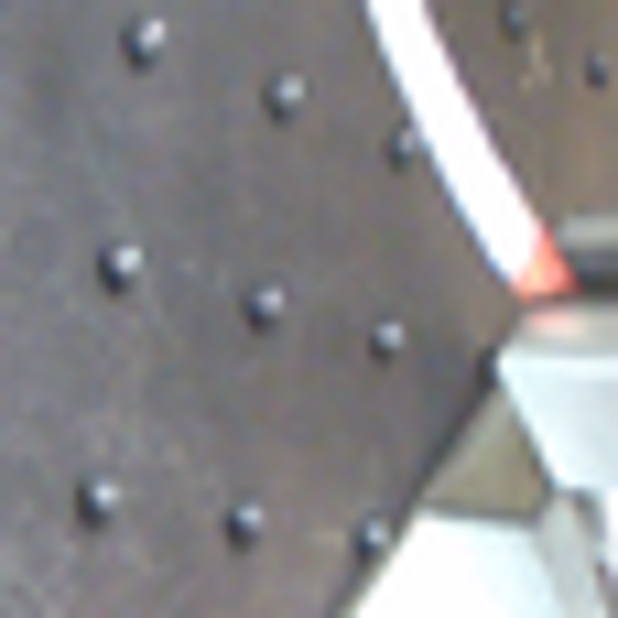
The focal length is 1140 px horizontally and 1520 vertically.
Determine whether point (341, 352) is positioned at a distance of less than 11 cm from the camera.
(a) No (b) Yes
(a)
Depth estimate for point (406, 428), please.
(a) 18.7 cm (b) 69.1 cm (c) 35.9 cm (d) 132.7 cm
(a)
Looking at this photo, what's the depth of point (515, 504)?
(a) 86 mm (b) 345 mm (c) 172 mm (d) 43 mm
(c)
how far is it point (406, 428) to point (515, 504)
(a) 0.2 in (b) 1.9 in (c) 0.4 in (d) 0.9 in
(d)
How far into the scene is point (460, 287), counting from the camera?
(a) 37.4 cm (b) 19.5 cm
(b)
